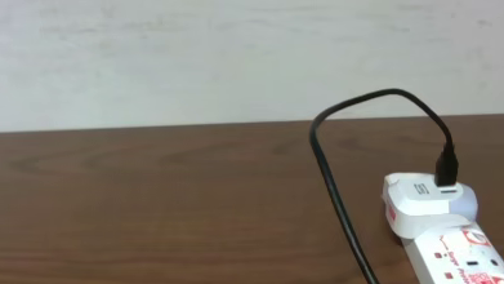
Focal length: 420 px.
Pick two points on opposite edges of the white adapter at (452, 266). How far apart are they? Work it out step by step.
Actual size ≈ 6.7 cm
Edge pixels: (419, 282), (493, 247)
Apparent size = √((493 - 419)² + (282 - 247)²) = 82 px
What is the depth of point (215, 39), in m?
0.56
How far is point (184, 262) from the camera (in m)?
0.36
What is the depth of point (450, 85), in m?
0.60
